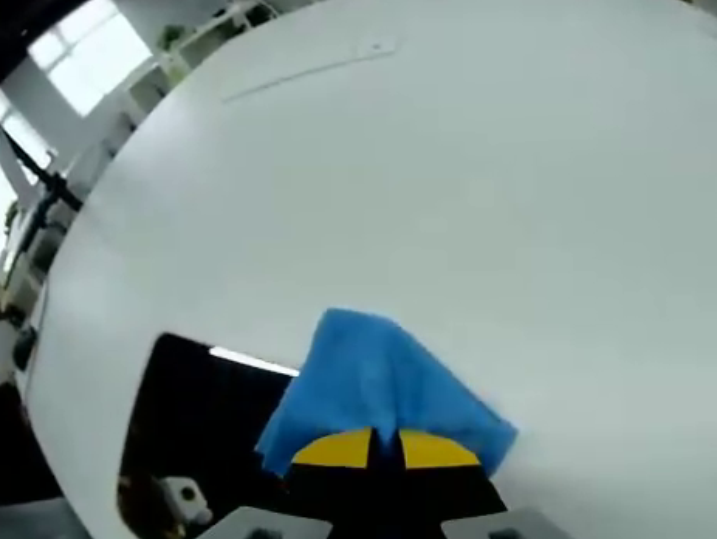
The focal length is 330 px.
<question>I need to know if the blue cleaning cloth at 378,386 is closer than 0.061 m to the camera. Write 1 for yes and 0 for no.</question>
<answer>0</answer>
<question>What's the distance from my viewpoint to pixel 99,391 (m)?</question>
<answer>About 0.221 m.</answer>
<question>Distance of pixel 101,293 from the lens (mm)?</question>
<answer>About 302 mm.</answer>
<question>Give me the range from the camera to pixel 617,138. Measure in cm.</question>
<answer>About 16.4 cm.</answer>
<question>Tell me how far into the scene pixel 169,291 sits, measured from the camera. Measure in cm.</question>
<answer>About 24.1 cm.</answer>
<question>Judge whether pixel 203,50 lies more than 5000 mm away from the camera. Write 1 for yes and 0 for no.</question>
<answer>0</answer>
